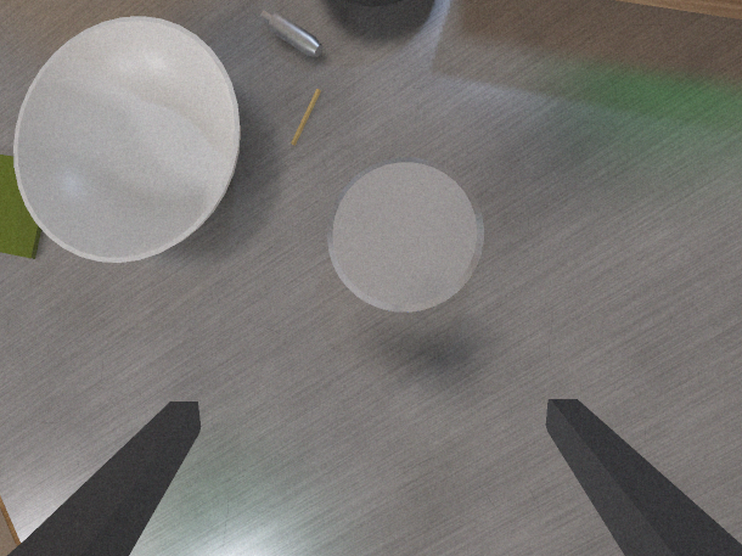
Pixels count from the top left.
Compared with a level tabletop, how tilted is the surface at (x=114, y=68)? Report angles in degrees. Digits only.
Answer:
47
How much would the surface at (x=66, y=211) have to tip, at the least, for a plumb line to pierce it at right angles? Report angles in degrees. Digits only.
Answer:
53
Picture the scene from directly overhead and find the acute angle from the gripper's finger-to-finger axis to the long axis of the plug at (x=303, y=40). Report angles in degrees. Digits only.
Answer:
38
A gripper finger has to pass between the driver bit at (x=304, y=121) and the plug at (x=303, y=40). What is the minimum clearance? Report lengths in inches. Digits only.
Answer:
0.8
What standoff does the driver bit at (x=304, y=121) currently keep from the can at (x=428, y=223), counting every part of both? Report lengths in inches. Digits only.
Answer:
2.1
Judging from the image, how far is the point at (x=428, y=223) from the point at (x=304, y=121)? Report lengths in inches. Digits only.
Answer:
4.4
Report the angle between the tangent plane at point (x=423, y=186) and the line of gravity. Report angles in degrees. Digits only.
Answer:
90
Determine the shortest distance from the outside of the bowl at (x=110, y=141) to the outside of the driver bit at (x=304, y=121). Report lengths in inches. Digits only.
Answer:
1.3
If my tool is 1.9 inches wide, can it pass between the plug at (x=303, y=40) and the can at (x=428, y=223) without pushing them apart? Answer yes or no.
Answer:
Yes.
